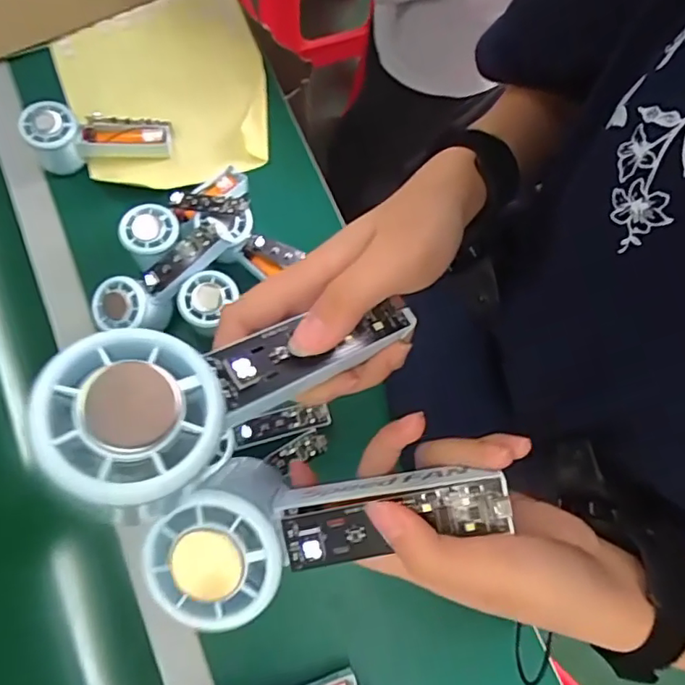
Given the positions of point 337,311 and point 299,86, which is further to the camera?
point 299,86

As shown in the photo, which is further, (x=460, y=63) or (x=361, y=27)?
(x=361, y=27)

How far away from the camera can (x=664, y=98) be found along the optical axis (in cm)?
21.7

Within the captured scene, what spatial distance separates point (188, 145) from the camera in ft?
2.063

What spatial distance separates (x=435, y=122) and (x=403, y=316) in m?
0.762

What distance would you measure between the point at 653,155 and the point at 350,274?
0.130 m

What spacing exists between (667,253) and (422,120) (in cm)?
77.2

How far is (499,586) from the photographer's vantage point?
8.38 inches

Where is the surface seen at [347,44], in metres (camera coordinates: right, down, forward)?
(0.012, -0.738, 1.353)

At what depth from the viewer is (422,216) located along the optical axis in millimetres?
236

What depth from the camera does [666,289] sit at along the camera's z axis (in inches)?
9.16

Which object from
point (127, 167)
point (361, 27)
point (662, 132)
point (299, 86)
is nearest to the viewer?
point (662, 132)

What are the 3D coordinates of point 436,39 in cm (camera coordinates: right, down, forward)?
(11.2, -36.3, 65.3)

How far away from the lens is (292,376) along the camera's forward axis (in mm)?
215

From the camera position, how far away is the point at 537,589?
214 mm

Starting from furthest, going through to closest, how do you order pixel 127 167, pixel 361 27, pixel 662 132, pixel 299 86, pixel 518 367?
pixel 361 27 → pixel 299 86 → pixel 127 167 → pixel 518 367 → pixel 662 132

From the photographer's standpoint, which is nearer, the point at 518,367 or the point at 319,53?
the point at 518,367

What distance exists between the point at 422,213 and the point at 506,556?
0.146 m

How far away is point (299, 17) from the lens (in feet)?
4.046

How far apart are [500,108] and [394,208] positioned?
0.159m

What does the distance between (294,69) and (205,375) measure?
0.981 m

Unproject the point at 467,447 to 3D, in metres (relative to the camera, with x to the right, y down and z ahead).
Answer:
(0.056, 0.047, 0.246)

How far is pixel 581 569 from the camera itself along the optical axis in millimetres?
227
